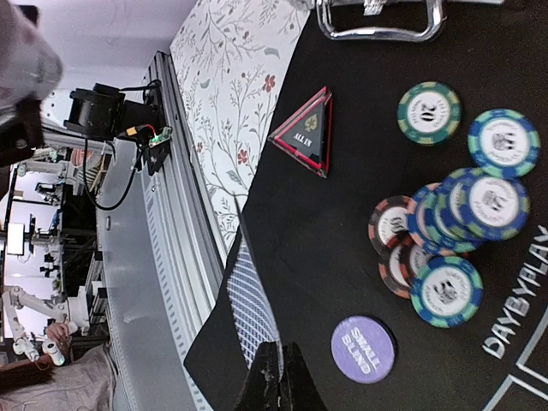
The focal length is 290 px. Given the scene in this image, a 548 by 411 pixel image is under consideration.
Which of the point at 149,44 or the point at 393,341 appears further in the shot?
the point at 149,44

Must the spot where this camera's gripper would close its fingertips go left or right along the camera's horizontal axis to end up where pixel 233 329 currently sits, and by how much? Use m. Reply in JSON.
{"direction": "left", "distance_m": 0.042}

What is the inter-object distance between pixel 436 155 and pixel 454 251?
56 millimetres

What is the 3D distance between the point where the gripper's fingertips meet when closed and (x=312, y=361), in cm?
12.2

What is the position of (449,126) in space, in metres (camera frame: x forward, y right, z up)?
(0.142, 0.099, 0.044)

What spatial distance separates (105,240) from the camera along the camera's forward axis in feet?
2.295

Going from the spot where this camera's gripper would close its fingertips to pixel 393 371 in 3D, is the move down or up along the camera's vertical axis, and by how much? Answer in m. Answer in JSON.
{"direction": "down", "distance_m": 0.051}

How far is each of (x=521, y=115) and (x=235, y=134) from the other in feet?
0.829

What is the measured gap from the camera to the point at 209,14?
0.395m

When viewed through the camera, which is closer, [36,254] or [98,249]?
[98,249]

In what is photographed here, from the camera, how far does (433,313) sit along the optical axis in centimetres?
13.7

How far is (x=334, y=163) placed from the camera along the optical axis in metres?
0.203

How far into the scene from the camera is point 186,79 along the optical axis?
413 millimetres

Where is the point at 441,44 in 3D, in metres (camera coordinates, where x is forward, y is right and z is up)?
(0.147, 0.106, 0.102)

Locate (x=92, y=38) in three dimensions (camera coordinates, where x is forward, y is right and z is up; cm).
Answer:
(47.0, -39.0, 35.3)

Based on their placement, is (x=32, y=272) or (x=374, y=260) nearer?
(x=374, y=260)

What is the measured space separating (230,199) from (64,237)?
11.669 feet

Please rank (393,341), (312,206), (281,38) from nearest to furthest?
(393,341) < (312,206) < (281,38)

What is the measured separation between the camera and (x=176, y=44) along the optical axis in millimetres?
476

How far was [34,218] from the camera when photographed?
277.3 centimetres

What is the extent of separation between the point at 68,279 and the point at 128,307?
307.8 cm

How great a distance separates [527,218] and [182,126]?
40.5 cm

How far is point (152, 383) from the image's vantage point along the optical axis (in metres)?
0.413

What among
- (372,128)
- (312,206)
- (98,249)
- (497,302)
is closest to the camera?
(497,302)

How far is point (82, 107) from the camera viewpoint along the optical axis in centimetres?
35.9

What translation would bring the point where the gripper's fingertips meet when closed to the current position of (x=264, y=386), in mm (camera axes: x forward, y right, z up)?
(-28, -4, 5)

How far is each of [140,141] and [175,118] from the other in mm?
94
